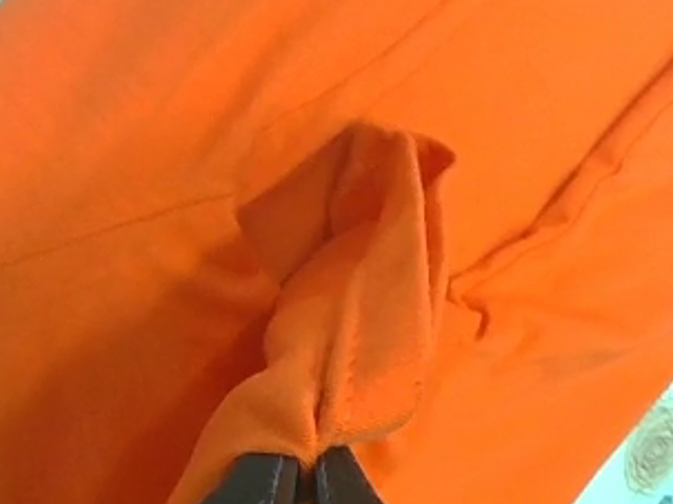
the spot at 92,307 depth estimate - 19.9 centimetres
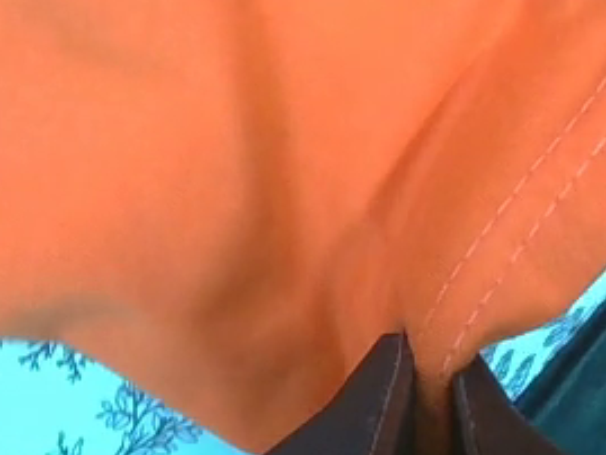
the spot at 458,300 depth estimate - 13.1 centimetres
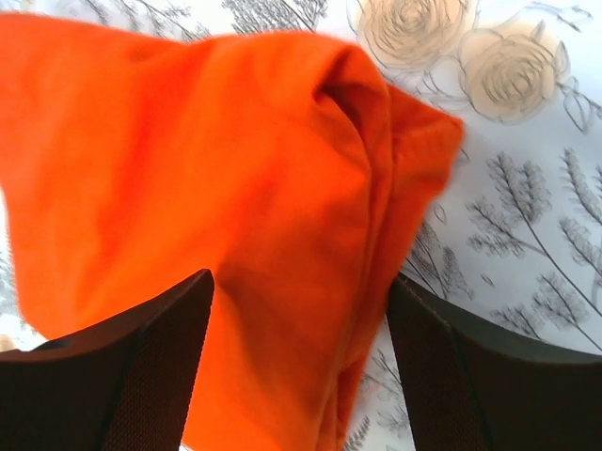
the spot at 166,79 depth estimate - 15.3 centimetres
